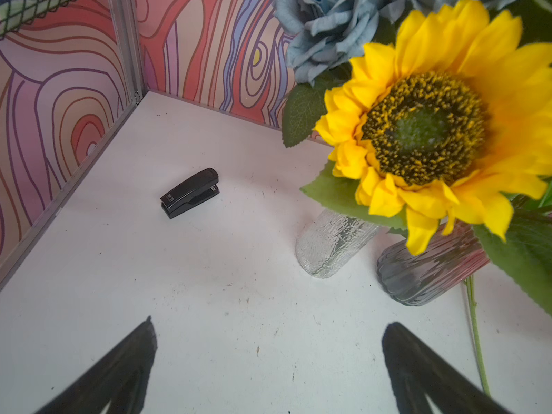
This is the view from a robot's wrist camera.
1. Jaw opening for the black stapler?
0.047 m
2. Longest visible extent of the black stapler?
0.102 m
